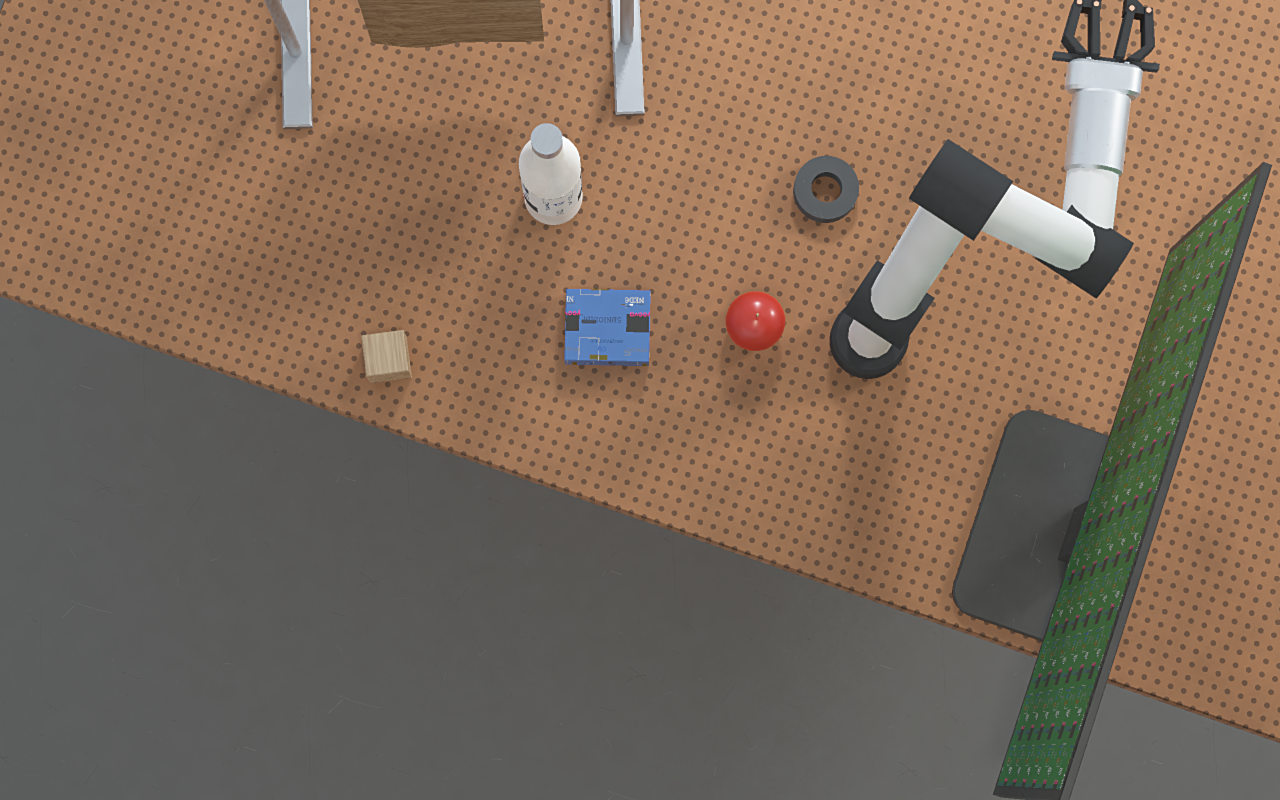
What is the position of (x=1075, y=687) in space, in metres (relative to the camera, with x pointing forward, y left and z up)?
(1.992, -0.363, -0.240)

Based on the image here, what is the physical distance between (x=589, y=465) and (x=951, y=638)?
903 mm

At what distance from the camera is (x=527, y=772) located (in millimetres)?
3127

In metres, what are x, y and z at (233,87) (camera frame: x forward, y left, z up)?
(2.479, 0.422, 0.324)

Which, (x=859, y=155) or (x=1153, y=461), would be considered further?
(x=859, y=155)

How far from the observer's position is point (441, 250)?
2.455 m

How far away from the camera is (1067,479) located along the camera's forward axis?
241.5cm

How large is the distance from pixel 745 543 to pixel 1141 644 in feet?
1.346

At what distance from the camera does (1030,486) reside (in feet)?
7.918

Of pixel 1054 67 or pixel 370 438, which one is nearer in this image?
pixel 1054 67

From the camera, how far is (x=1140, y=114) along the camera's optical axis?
97.75 inches

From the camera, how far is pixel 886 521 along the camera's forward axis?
2.417 m

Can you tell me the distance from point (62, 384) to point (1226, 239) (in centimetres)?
173.7

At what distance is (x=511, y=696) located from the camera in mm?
3142

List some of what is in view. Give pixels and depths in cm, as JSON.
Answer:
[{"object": "box", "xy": [607, 327], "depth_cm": 241.7}, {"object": "cube", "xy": [386, 356], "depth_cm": 239.5}]

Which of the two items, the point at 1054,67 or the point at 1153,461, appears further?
the point at 1054,67

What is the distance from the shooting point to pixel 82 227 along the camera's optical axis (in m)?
2.456

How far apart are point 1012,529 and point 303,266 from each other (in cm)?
77.0
